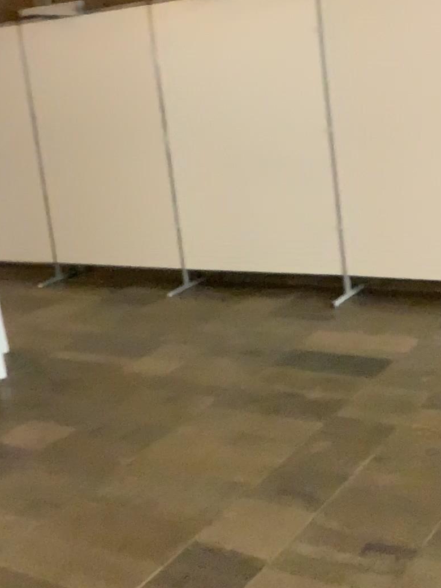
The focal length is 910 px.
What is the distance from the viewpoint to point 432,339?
4.66 metres

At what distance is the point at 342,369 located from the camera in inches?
175

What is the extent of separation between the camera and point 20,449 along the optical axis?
158 inches

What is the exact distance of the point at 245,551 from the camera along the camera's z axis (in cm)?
303

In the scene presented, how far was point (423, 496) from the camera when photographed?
10.5ft

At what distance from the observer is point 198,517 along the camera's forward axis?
3270mm

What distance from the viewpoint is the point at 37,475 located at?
12.3 ft

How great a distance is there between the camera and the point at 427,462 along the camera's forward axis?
3.44m

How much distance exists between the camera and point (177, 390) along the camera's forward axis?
4.43m
